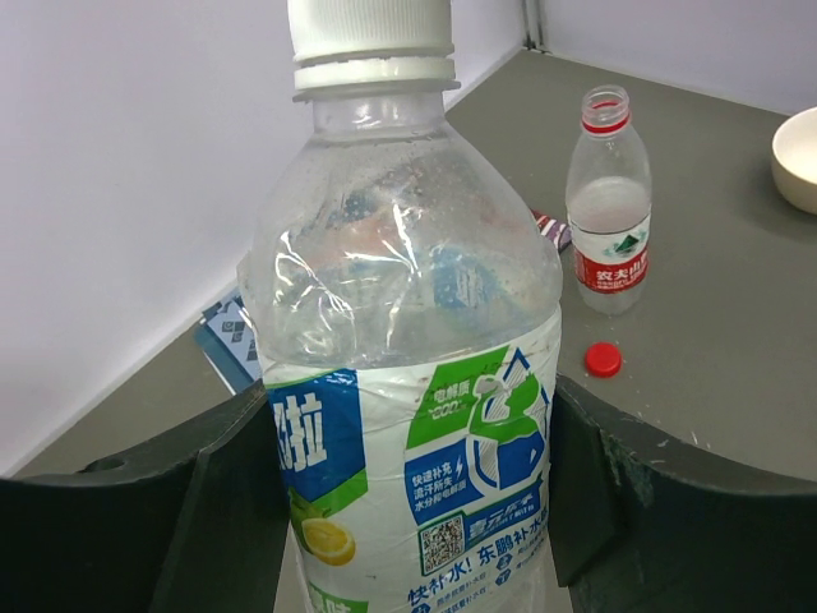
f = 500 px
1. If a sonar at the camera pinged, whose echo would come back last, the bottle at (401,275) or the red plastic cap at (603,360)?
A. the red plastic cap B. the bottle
A
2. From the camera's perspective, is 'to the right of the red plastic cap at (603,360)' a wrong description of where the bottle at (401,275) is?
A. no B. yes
B
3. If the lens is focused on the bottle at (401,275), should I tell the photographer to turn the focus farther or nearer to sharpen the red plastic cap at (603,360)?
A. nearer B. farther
B
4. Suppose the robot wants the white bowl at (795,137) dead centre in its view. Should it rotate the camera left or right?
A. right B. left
A
